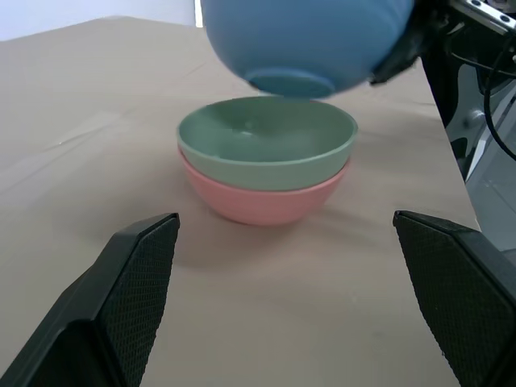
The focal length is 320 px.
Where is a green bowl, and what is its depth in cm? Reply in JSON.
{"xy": [255, 143], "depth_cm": 29.5}
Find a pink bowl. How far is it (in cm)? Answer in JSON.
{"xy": [244, 205], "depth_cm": 21.3}
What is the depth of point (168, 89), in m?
0.467
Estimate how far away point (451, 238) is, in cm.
7.4
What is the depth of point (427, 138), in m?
0.373
